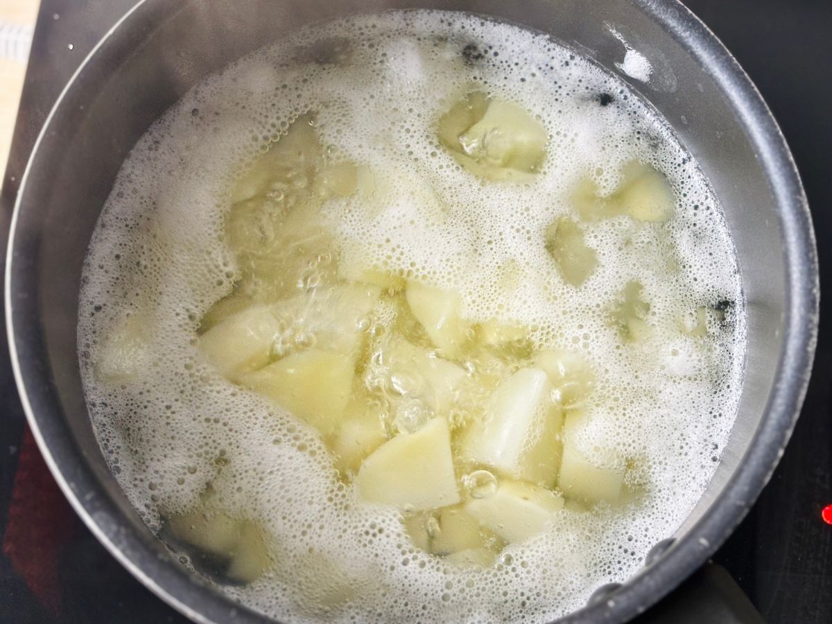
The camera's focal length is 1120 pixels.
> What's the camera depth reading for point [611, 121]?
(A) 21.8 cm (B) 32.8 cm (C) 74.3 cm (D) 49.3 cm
(B) 32.8 cm
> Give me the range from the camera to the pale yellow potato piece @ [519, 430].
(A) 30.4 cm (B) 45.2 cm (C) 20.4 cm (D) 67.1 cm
(A) 30.4 cm
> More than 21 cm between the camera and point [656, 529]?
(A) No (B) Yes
(B) Yes
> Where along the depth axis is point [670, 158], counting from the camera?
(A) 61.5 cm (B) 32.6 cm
(B) 32.6 cm
